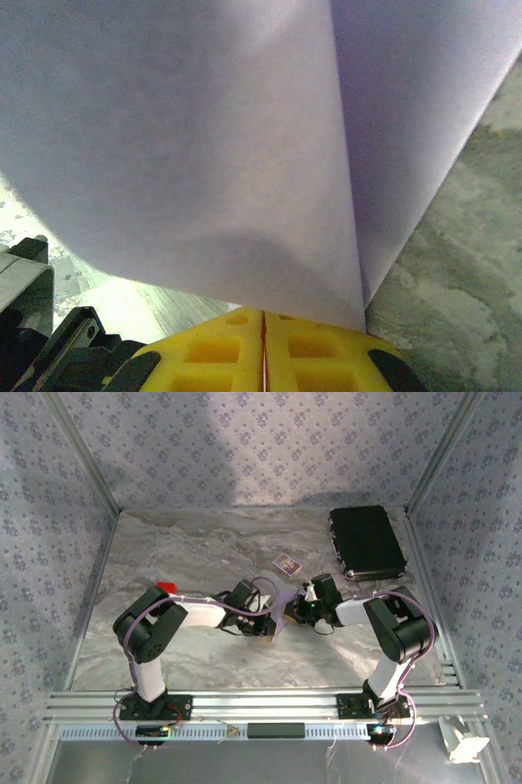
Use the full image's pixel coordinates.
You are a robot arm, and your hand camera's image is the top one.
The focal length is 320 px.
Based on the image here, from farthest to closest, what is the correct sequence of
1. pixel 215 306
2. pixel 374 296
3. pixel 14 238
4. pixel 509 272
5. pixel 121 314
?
pixel 14 238 > pixel 121 314 > pixel 215 306 > pixel 374 296 > pixel 509 272

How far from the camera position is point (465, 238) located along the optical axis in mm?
49

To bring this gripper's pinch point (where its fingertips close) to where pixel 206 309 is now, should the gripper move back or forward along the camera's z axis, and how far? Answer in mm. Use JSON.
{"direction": "forward", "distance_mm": 46}

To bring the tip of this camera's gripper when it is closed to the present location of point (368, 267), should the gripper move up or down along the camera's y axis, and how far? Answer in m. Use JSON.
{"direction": "up", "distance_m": 0.021}

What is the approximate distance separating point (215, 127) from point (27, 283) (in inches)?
3.78

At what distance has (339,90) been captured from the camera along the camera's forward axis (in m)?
0.053

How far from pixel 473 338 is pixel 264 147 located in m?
0.047

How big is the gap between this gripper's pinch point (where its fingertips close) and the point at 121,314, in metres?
0.282

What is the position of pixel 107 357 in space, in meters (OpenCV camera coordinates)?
(-0.069, 0.072, 0.140)

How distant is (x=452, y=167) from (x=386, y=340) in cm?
3.9

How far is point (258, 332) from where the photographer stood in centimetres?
7.2

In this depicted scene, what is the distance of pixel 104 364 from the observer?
0.452 feet

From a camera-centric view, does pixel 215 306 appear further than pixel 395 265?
Yes

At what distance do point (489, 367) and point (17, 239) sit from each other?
73.3 cm

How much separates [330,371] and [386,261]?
0.91 inches

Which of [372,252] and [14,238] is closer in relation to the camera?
[372,252]

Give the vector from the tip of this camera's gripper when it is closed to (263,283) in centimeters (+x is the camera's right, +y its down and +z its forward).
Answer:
(-0.1, -1.9, -3.3)

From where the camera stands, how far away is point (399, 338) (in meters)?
0.064

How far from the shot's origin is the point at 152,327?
0.756ft

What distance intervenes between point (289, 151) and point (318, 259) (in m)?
0.021

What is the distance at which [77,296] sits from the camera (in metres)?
0.655

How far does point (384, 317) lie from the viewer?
6.5 centimetres

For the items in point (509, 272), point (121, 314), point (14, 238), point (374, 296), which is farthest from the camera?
point (14, 238)

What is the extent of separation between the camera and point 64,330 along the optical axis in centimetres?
15.6

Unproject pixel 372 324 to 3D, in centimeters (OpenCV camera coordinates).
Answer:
(2.4, 2.8, 6.8)

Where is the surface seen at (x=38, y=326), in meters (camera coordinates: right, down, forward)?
(-0.088, 0.051, 0.124)

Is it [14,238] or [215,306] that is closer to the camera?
[215,306]
